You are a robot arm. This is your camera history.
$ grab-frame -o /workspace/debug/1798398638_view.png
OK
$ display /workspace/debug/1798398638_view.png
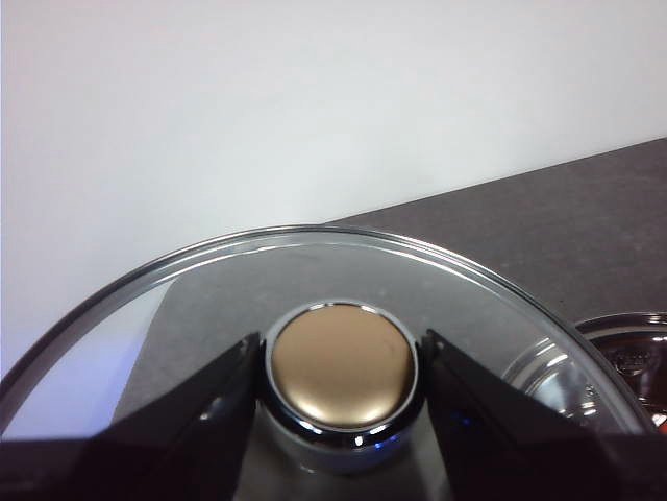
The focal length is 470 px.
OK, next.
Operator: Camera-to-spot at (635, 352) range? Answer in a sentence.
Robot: The range from the camera to the spot at (635, 352) is 0.373 m.
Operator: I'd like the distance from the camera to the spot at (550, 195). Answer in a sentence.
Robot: The estimated depth of the spot at (550, 195) from the camera is 0.746 m.
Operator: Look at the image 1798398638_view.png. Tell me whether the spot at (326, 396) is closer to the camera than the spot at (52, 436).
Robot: yes
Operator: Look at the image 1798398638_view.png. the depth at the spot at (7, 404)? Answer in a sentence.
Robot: The spot at (7, 404) appears at a camera distance of 0.166 m.
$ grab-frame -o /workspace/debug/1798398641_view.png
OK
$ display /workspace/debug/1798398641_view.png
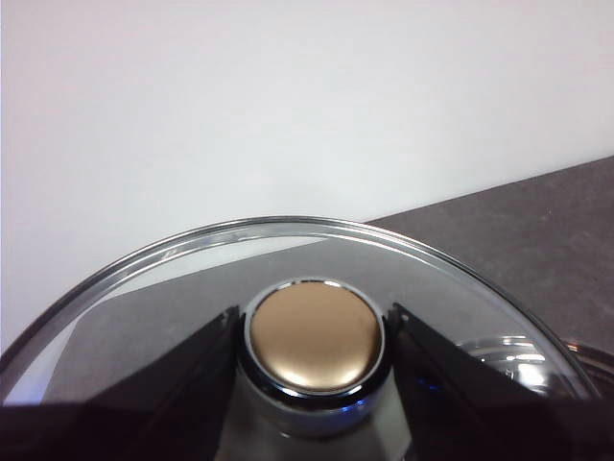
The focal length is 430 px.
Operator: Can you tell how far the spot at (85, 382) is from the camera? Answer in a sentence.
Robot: The z-distance from the camera to the spot at (85, 382) is 0.661 m.
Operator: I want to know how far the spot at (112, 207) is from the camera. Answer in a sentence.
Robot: In this image, the depth of the spot at (112, 207) is roughly 0.744 m.
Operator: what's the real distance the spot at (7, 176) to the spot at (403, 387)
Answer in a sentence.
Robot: The straight-line distance between the spot at (7, 176) and the spot at (403, 387) is 0.759 m.
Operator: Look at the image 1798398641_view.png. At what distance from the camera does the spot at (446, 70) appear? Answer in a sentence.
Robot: The camera sees the spot at (446, 70) at a depth of 0.727 m.
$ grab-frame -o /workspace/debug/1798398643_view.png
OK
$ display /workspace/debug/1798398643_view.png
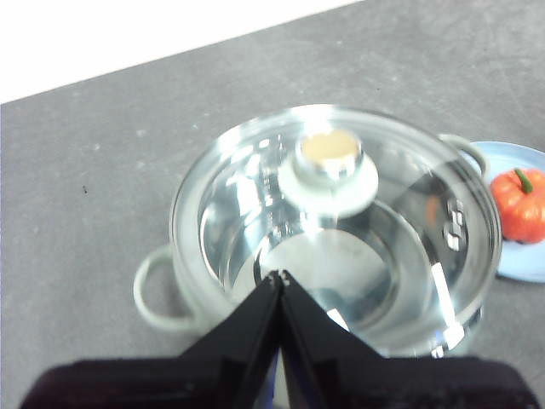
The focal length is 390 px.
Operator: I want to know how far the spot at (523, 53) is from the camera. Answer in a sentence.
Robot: The spot at (523, 53) lies at roughly 0.665 m from the camera.
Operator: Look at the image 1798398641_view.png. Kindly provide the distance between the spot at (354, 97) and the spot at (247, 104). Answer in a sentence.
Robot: As the crow flies, the spot at (354, 97) to the spot at (247, 104) is 0.178 m.
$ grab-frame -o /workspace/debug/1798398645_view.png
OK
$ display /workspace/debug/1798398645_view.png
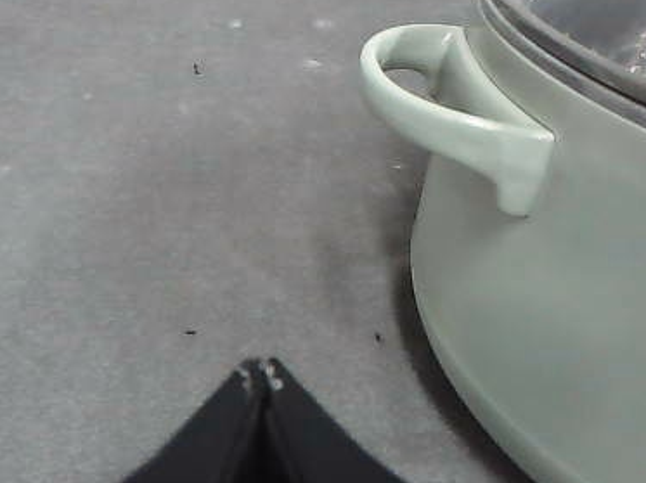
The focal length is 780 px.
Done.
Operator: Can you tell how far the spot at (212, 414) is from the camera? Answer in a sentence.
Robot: The spot at (212, 414) is at a depth of 0.107 m.
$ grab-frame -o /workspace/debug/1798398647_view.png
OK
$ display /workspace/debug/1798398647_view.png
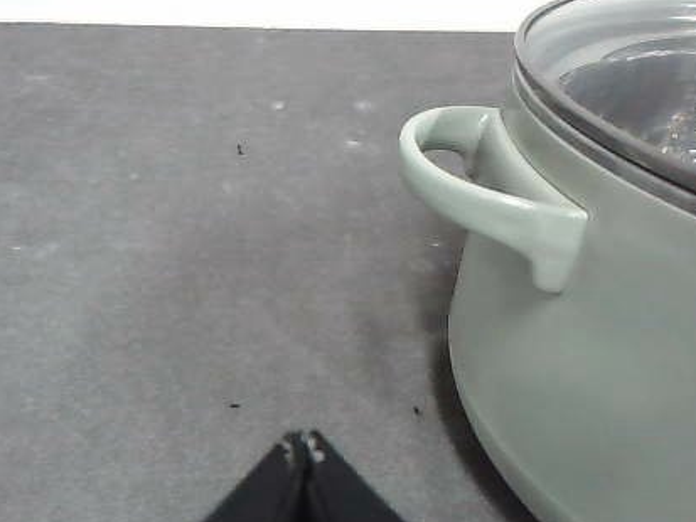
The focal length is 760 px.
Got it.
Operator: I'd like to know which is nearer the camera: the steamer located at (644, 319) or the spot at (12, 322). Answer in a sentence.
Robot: Out of the steamer located at (644, 319) and the spot at (12, 322), closest to the camera is the steamer located at (644, 319).
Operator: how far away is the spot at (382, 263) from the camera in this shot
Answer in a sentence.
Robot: From where the picture was taken, the spot at (382, 263) is about 0.403 m away.
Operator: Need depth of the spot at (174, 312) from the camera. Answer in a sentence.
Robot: The spot at (174, 312) lies at roughly 0.355 m from the camera.
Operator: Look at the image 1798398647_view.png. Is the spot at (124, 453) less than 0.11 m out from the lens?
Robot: no
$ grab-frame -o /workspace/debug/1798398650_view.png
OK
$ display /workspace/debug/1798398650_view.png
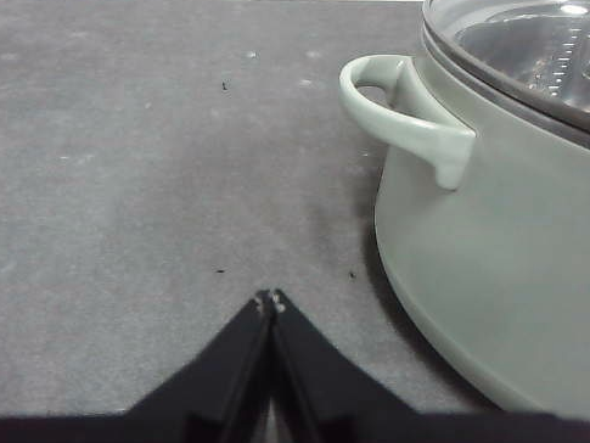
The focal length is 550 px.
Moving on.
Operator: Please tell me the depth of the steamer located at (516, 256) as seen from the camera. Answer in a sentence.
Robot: Judging by eye, the steamer located at (516, 256) is 0.197 m from the camera.
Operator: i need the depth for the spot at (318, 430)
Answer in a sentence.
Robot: Judging by eye, the spot at (318, 430) is 0.074 m from the camera.
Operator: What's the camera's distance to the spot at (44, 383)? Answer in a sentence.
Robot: From where the picture was taken, the spot at (44, 383) is about 0.248 m away.
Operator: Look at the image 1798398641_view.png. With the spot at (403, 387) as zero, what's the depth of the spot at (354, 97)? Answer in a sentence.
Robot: Taking the spot at (403, 387) as the reference, the spot at (354, 97) is farther away by 0.615 m.
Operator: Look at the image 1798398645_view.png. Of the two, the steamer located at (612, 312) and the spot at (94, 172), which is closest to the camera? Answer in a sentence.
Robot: Between the steamer located at (612, 312) and the spot at (94, 172), the lens is nearest to the steamer located at (612, 312).
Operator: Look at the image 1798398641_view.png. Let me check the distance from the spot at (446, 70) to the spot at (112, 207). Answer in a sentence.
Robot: From the spot at (446, 70) to the spot at (112, 207) it is 0.607 m.
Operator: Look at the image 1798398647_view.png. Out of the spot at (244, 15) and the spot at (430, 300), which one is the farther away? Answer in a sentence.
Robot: Comparing how far the spot at (244, 15) and the spot at (430, 300) are from the camera, the farther is the spot at (244, 15).
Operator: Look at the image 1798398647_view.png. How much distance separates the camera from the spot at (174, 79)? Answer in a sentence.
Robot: The spot at (174, 79) appears at a camera distance of 0.615 m.
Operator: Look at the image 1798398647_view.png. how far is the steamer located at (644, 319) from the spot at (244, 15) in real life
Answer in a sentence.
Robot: The direct distance between the spot at (244, 15) and the steamer located at (644, 319) works out to 0.635 m.
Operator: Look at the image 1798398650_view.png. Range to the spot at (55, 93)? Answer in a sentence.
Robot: Along the camera's viewing axis, the spot at (55, 93) is 0.474 m out.
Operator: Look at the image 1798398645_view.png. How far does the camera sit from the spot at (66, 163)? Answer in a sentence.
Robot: Relative to the camera, the spot at (66, 163) sits at a depth of 0.401 m.
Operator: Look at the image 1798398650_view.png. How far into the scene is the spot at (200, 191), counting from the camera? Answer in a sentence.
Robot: Judging by eye, the spot at (200, 191) is 0.370 m from the camera.
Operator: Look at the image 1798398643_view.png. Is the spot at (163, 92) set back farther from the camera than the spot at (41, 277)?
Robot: yes
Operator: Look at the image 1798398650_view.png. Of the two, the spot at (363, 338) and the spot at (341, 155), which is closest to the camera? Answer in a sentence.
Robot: Between the spot at (363, 338) and the spot at (341, 155), the one closer to the camera is the spot at (363, 338).
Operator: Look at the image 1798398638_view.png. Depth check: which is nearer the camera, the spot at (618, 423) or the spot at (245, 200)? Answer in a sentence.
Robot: Comparing how far the spot at (618, 423) and the spot at (245, 200) are from the camera, the nearer is the spot at (618, 423).
